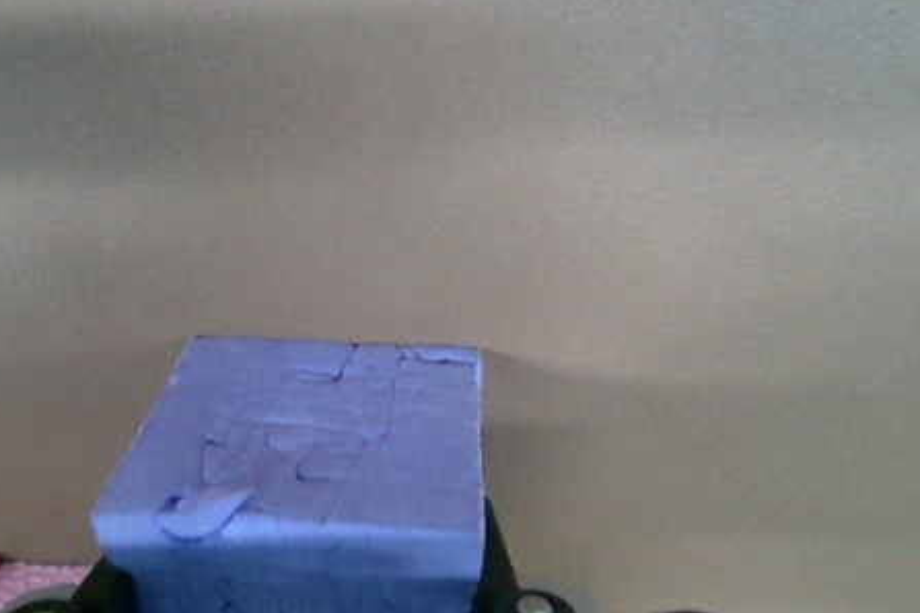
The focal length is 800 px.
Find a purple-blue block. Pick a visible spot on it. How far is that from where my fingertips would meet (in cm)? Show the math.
Where the fingertips would meet: pixel (314, 529), depth ≈ 16.4 cm
Purple-blue block: pixel (287, 513), depth ≈ 12.3 cm
Forward = object depth - fingertip depth = 12.3 - 16.4 = -4.1 cm
Right of the fingertips ≈ -0.2 cm
Down from the fingertips ≈ -1.7 cm
Distance = √(forward² + right² + down²) = √((-4.1)² + (-0.2)² + (-1.7)²) = 4.4 cm
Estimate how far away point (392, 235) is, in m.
0.16
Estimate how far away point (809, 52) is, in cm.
13.6
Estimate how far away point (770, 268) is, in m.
0.15
